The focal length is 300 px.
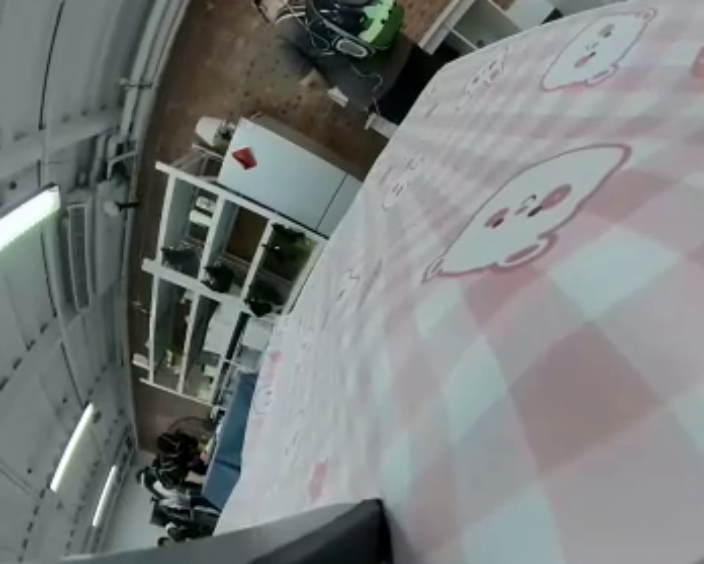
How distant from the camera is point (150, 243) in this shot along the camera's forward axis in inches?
124.76

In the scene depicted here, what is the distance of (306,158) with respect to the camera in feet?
6.988

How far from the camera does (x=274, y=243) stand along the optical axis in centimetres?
242.5

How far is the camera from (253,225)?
3.000 meters

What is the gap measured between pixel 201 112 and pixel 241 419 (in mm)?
2510

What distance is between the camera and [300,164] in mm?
2155

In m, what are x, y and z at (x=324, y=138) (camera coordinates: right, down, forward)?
(-0.244, -1.219, 2.595)

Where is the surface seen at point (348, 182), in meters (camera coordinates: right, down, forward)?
(-0.028, -0.706, 2.208)

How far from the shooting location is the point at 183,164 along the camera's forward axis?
7.492 ft

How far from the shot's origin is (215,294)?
2.718 meters

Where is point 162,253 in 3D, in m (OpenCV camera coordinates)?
(-1.608, -0.290, 2.498)

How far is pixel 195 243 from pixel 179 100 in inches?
53.43

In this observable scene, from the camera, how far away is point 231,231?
304.1cm

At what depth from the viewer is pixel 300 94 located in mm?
2409
